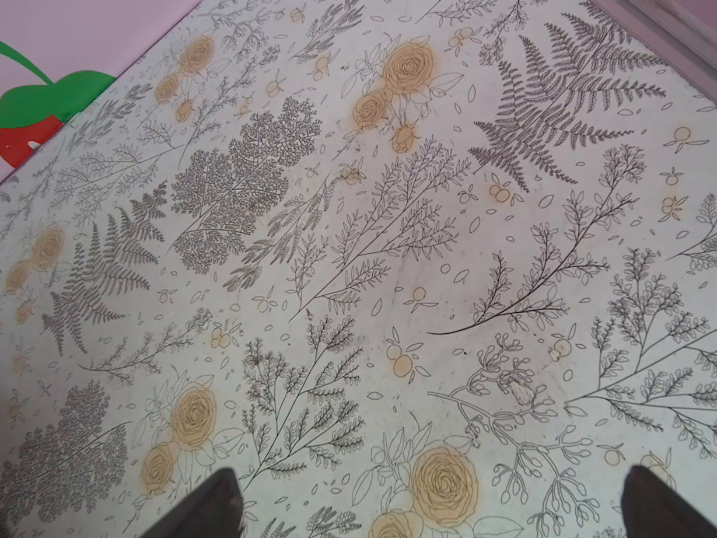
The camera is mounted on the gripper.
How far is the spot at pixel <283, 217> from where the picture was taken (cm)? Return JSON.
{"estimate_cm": 31.2}
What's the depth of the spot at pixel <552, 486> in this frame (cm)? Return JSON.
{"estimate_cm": 18.8}
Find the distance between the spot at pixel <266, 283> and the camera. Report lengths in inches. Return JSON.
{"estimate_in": 11.9}
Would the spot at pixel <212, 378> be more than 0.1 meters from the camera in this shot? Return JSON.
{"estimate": true}
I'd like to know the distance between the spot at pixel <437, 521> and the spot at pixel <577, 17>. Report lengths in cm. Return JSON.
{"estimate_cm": 30.9}
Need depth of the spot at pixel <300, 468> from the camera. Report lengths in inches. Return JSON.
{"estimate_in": 10.1}
